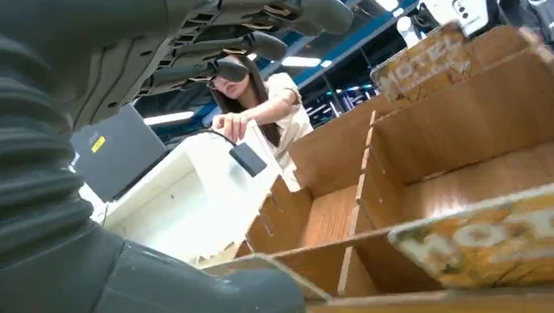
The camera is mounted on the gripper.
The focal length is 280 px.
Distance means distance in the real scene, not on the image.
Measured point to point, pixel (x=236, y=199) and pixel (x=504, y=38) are 39.2 cm apart.
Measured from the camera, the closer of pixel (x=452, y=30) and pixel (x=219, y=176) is pixel (x=452, y=30).
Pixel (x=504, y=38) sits 16.4 cm from the camera.
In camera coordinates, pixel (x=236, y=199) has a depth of 47.1 cm.
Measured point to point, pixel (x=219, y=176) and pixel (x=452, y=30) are 38.9 cm apart.
